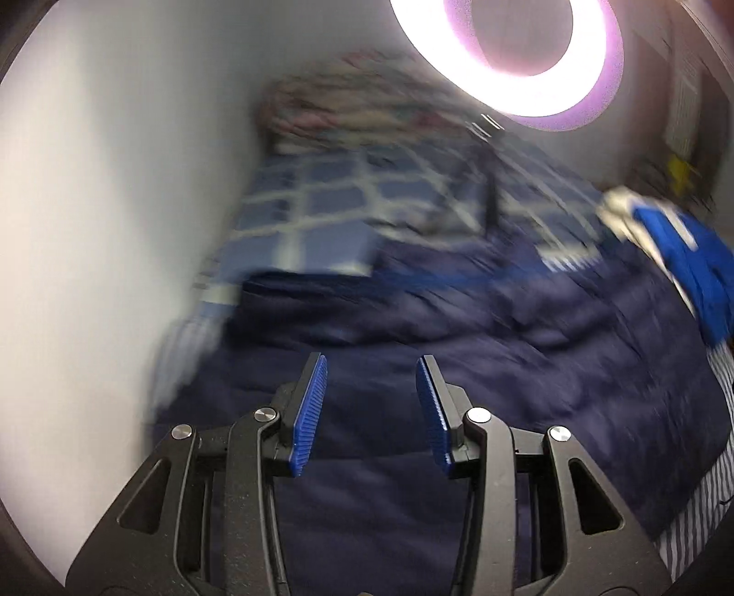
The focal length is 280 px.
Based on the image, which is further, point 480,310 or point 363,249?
point 363,249

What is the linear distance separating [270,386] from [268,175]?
66.5cm

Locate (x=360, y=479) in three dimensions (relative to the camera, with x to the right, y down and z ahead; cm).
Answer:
(-0.5, 13.3, 17.2)

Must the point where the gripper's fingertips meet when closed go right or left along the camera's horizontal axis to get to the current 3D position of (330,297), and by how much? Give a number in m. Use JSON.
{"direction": "left", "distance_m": 0.035}

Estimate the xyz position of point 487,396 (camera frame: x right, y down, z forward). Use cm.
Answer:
(10.4, 9.0, 21.9)

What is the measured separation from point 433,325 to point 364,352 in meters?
0.071

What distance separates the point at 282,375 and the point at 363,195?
440 millimetres

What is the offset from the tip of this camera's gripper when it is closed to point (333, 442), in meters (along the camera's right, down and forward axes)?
(-0.026, 0.077, 0.062)

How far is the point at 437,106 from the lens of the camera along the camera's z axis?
0.735 meters

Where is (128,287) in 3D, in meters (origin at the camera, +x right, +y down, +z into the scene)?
(-0.278, -0.007, 0.244)

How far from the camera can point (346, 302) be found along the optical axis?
0.274 metres

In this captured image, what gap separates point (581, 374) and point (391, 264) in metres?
0.233

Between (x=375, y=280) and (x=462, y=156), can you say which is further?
(x=462, y=156)

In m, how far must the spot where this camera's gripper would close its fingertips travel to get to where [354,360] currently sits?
0.119

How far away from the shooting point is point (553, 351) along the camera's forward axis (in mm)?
243

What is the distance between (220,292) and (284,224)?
189 millimetres

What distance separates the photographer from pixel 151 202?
0.287 metres

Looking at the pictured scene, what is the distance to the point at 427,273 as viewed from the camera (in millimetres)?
307

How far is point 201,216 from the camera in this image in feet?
1.412

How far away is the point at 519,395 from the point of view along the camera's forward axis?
0.705 ft

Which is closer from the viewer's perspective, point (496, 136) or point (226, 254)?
point (496, 136)

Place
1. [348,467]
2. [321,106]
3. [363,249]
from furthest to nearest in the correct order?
1. [321,106]
2. [363,249]
3. [348,467]

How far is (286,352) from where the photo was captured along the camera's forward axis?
0.251 metres

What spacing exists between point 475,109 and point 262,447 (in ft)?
3.308

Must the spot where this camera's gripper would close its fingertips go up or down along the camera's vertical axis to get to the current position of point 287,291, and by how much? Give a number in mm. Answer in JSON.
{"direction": "up", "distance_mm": 36}

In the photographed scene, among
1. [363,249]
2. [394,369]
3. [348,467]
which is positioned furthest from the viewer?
[363,249]

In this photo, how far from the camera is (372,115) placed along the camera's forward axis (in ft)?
2.454
